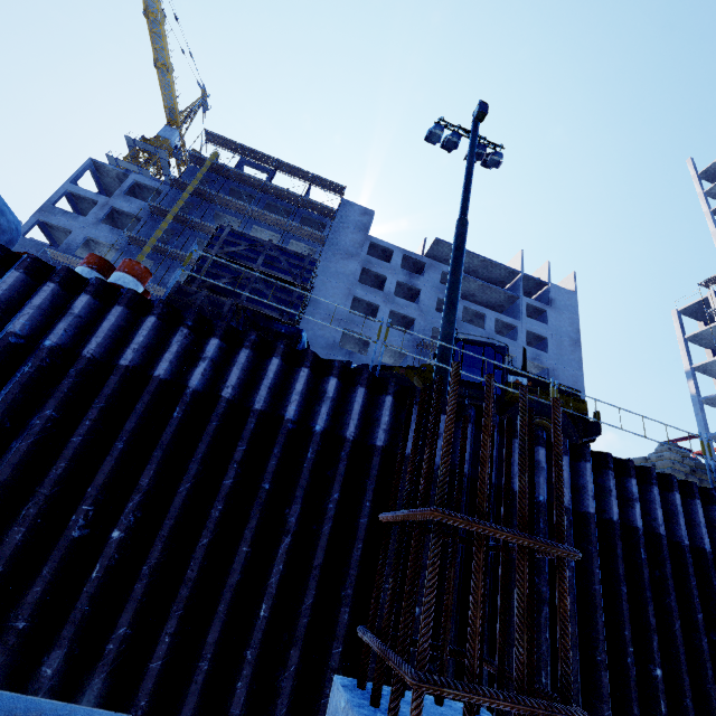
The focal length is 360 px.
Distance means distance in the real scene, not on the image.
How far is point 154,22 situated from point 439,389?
2545 inches

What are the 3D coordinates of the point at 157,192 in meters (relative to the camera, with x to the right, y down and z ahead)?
(-20.60, -16.93, 36.72)

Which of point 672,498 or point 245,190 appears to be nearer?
point 672,498

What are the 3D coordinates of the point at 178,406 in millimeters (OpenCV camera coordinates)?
(-2586, 701, 5156)

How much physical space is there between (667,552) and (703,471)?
12.9 feet

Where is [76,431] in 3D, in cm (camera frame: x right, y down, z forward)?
(-369, 96, 470)

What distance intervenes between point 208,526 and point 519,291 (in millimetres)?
45960

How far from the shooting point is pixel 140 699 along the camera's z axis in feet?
12.6

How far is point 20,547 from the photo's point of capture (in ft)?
13.5

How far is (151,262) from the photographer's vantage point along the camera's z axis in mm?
32344

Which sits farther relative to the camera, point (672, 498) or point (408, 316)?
point (408, 316)

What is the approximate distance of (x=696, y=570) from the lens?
6.48m

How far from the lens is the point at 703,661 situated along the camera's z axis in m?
5.69

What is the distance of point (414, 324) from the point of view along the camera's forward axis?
37031 millimetres

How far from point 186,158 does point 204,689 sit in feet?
242

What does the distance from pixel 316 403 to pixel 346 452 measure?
3.04ft

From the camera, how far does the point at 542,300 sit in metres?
45.8

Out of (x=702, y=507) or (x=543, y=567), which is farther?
(x=702, y=507)

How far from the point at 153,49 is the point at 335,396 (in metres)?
62.8

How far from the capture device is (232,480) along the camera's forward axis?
495cm

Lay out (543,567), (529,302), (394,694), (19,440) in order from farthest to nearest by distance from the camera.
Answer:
(529,302)
(543,567)
(19,440)
(394,694)

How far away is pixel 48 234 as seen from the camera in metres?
33.1

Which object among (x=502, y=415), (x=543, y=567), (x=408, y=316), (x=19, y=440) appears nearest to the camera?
(x=19, y=440)
